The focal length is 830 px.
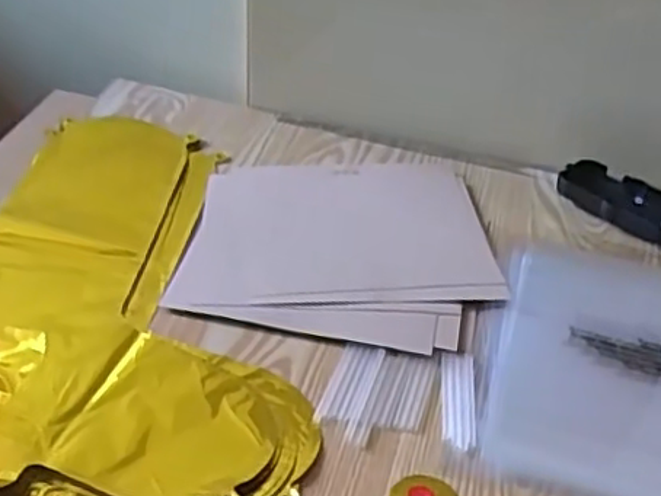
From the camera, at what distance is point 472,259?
2.156 feet

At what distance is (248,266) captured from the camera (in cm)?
63.7

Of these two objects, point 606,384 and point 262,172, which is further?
point 262,172

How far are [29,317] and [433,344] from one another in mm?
278

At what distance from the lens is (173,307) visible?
59.5 centimetres

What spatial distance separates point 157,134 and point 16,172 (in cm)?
13.0

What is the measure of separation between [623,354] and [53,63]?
29.83 inches

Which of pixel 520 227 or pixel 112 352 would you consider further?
pixel 520 227

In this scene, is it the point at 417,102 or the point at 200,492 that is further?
the point at 417,102

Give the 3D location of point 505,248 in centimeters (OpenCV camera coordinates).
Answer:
(14.1, 0.0, 67.4)

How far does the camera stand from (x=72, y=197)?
693 millimetres

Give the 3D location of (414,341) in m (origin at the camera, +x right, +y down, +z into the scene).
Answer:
(0.058, 0.065, 0.577)

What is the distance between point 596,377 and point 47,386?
0.36 meters

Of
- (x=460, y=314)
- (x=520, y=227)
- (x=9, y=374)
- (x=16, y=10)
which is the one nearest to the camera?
(x=9, y=374)

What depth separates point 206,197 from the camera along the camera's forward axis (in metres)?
0.70

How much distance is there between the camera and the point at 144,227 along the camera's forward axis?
2.185 feet

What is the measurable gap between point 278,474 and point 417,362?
13.3 centimetres

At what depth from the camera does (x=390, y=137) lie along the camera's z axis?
0.80m

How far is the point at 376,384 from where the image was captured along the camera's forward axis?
1.779 feet

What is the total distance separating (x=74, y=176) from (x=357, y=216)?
0.24m

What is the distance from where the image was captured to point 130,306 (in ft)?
1.94

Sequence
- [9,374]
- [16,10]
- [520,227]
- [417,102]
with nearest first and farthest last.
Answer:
1. [9,374]
2. [520,227]
3. [417,102]
4. [16,10]

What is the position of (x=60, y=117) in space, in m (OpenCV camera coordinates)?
(-0.251, -0.121, 0.782)
